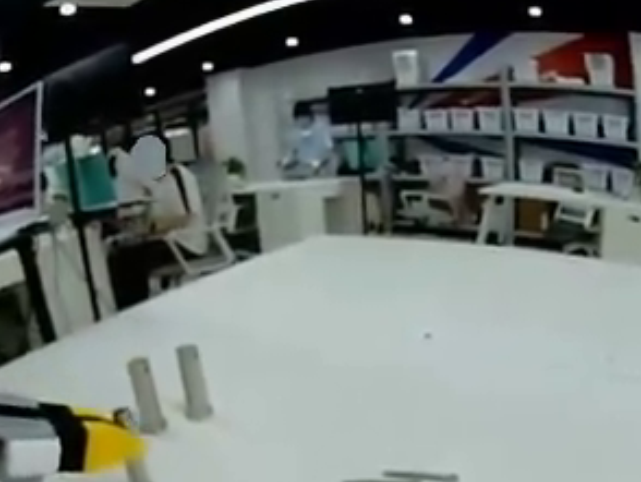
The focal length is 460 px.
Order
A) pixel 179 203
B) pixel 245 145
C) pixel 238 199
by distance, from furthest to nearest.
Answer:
pixel 245 145, pixel 238 199, pixel 179 203

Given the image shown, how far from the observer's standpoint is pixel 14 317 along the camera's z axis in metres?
2.048

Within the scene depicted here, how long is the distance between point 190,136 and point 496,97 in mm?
4061

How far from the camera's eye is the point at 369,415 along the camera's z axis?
36.3 cm

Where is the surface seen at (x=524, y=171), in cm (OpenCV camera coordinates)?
(228.4, -89.0, 483.9)

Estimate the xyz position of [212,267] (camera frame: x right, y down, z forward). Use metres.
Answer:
(-0.579, 0.133, 2.446)

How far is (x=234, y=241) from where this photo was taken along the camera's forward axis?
13.049 feet

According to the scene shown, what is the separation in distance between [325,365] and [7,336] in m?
2.326

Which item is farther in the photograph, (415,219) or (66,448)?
(415,219)

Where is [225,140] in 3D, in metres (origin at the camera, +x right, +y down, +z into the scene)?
(-1.296, -1.472, 6.422)

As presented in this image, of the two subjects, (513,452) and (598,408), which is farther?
(598,408)

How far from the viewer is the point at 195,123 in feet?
20.685

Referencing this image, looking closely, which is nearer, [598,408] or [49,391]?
[598,408]

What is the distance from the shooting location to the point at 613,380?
0.390 meters

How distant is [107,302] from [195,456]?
7.082ft

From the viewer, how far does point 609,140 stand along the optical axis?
4.269 metres

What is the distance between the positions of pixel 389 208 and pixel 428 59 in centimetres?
211.3

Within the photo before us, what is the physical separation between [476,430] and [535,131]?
5134mm

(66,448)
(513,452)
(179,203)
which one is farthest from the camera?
(179,203)

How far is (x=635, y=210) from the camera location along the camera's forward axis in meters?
2.360

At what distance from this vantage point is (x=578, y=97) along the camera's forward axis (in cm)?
440.1

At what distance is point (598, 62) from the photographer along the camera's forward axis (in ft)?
13.761

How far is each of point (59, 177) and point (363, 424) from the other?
2.048 meters
